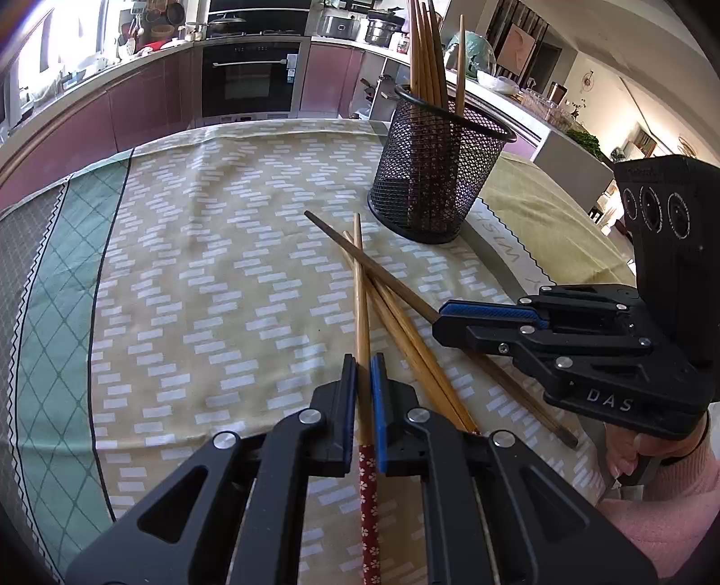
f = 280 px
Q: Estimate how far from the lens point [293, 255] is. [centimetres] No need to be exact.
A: 16
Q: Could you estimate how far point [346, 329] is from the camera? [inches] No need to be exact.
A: 6
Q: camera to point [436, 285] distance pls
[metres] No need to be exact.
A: 0.17
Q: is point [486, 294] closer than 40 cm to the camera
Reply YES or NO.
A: YES
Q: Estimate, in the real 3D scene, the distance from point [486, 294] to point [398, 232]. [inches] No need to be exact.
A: 3
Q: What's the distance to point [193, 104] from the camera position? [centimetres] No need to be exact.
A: 147
